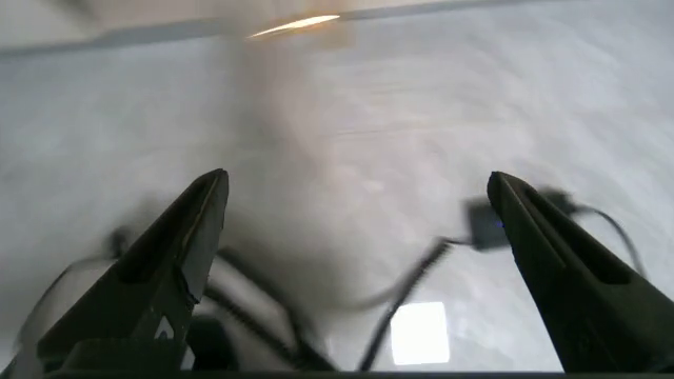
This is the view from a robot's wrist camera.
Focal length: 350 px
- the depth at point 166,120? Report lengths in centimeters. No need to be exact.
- 80cm
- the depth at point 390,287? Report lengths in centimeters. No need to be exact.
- 71cm
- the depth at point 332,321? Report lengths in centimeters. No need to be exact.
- 71cm
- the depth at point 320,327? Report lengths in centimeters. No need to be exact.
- 71cm
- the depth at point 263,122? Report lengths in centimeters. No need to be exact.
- 78cm
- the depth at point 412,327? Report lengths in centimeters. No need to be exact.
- 69cm
